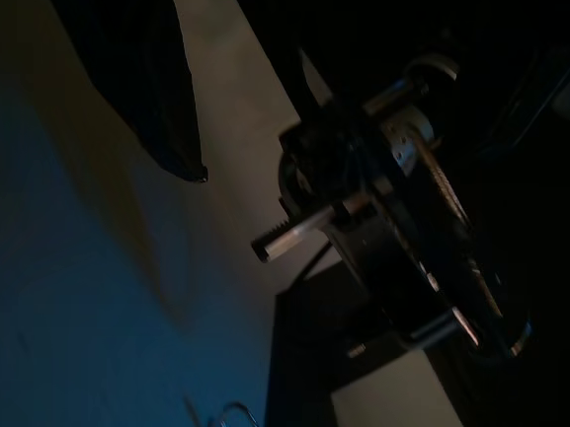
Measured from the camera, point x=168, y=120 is 3 in away.
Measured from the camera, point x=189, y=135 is 4 in away.
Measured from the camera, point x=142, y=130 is 3 in away.
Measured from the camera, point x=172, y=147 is 4 in away.
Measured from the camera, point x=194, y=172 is 4 in away.
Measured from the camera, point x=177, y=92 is 3 in away.
